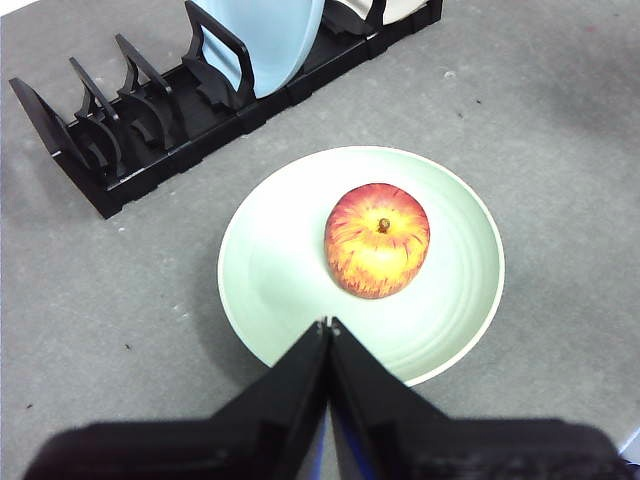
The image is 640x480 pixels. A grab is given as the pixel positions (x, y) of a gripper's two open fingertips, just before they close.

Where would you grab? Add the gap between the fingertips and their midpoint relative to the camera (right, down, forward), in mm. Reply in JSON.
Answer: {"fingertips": [[96, 118], [124, 101]], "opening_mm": 28, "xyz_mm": [-196, -118, 412]}

